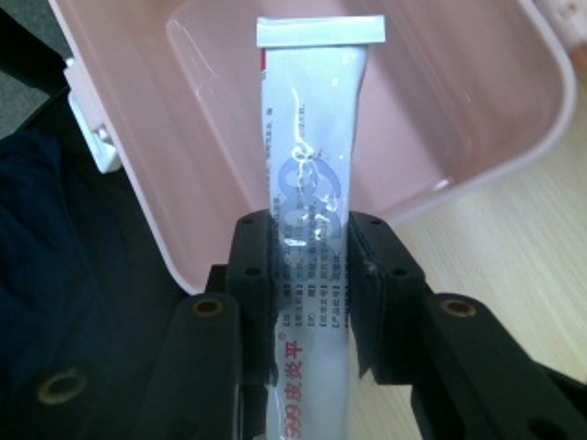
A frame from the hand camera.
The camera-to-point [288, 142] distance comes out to 9 centimetres.
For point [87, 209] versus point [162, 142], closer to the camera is point [162, 142].
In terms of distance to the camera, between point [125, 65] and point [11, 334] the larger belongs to point [11, 334].
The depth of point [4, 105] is 113 centimetres.
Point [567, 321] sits 25 centimetres from the camera.
